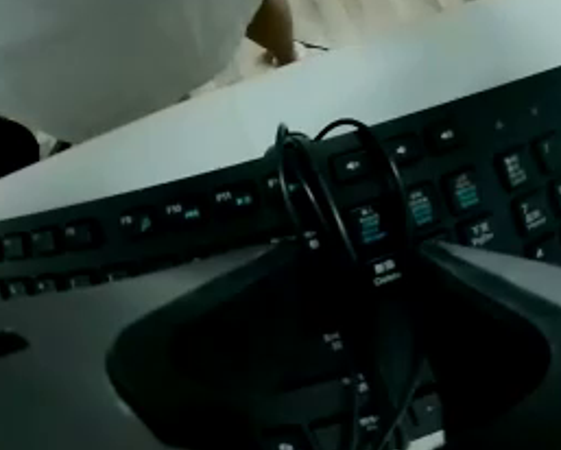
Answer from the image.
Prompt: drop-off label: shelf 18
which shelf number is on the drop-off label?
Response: shelf 18

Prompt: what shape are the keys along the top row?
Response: they're roughly rectangular.

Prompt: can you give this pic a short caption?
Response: gripper reaching for a black cable on a keyboard

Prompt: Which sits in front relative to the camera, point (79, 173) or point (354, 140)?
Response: Point (354, 140).

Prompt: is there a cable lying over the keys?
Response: yes, a thin black cable is looped over them.

